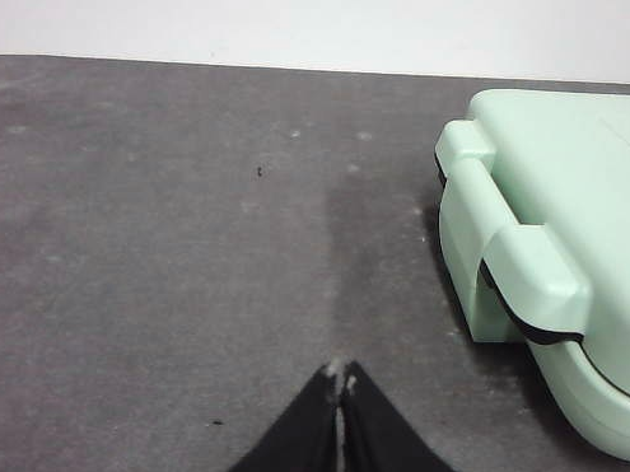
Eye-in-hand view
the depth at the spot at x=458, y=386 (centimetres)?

Around 27.5 centimetres.

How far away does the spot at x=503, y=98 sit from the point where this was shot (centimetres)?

Around 36.5 centimetres.

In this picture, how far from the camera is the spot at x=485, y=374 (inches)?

Around 11.1 inches.

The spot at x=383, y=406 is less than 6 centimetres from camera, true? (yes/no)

No.

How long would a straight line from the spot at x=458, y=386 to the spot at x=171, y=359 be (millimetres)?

Around 140 millimetres.

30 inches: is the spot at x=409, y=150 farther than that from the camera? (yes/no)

No.

